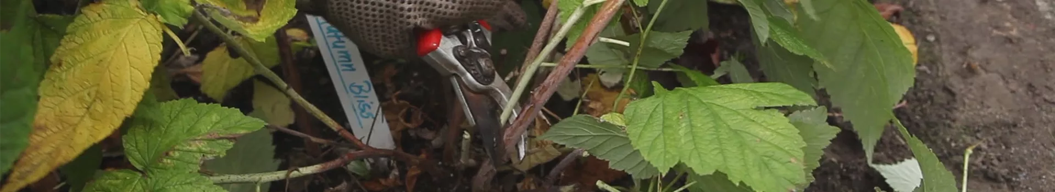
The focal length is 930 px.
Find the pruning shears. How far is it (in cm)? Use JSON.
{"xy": [473, 79], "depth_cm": 59.6}
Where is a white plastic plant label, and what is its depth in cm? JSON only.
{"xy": [351, 84], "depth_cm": 75.5}
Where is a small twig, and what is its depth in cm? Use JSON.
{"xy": [300, 170], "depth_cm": 63.6}
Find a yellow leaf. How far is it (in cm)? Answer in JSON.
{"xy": [233, 68], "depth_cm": 75.1}
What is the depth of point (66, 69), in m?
0.510
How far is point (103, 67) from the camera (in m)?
0.508
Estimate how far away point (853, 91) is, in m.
0.703
